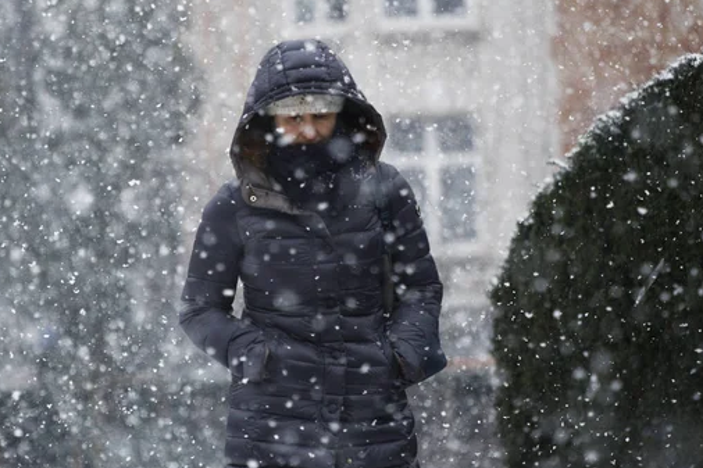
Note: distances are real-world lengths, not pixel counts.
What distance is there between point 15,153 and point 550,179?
1181 centimetres

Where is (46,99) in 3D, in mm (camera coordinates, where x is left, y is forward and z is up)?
(2599, 22207, 1148)

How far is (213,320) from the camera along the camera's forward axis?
7295mm

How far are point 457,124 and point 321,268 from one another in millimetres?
23592

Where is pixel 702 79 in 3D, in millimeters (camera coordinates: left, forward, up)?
(-1406, 10438, 618)

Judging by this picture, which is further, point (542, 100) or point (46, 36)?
point (542, 100)

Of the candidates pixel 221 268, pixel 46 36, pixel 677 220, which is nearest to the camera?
pixel 221 268

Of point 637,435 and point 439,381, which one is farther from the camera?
point 439,381

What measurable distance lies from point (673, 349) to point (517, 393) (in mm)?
886

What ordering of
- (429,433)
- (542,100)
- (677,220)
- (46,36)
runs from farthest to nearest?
1. (542,100)
2. (46,36)
3. (429,433)
4. (677,220)

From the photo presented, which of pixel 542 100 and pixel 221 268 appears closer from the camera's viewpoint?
pixel 221 268

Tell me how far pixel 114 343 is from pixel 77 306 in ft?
2.32

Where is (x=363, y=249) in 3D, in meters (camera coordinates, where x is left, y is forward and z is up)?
(-0.03, 7.23, -0.04)

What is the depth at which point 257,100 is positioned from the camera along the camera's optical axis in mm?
7234

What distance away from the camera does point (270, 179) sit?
7274 millimetres

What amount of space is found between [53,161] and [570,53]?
9095 millimetres

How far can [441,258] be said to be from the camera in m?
29.4

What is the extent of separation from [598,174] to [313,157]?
3.54 m

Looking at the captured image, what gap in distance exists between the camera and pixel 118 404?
2068 cm

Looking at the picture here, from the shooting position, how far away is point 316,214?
717 centimetres

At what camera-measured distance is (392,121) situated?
30.5 metres

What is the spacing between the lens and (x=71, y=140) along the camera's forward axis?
71.4 ft

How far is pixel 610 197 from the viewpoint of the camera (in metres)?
10.5
